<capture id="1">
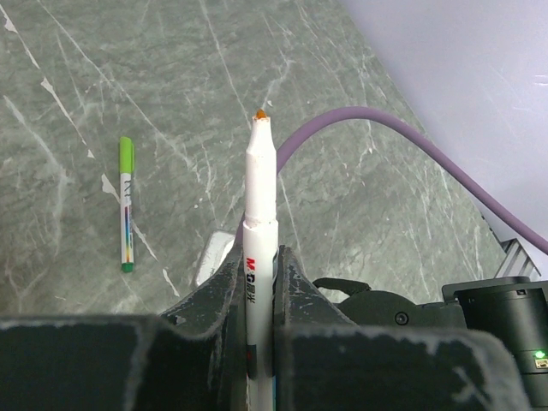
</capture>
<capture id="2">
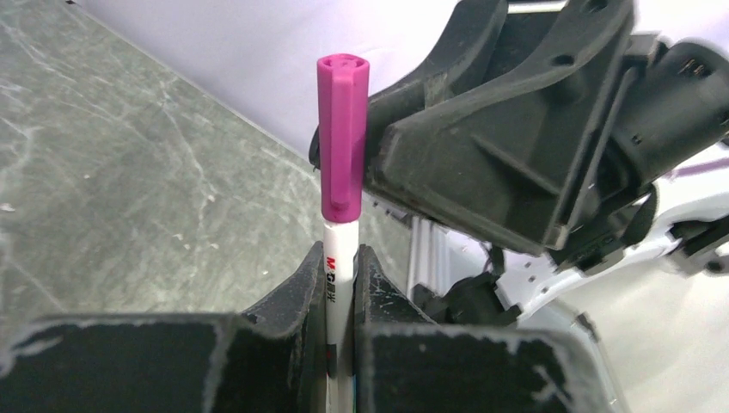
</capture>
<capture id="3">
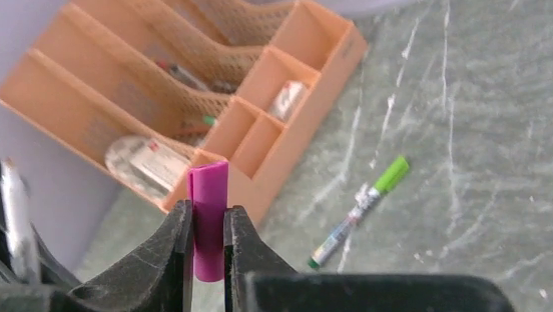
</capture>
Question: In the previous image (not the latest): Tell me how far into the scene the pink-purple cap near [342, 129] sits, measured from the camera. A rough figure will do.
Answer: 0.09 m

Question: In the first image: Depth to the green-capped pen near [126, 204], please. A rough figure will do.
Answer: 0.37 m

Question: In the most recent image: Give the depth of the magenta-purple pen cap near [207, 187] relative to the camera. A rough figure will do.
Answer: 0.14 m

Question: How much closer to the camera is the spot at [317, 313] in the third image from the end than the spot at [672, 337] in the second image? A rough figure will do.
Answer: 0.98 m

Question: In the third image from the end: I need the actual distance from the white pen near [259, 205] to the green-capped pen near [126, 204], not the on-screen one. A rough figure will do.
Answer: 0.30 m

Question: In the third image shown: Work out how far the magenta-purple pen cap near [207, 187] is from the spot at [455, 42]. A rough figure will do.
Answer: 0.44 m

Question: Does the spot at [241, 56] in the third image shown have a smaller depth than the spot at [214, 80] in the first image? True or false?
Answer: false

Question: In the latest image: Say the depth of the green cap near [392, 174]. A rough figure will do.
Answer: 0.44 m

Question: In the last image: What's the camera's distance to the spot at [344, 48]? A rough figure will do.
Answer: 0.56 m

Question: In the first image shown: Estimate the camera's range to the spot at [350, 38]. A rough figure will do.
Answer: 0.73 m

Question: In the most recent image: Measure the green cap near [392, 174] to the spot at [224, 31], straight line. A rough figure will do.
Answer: 0.43 m

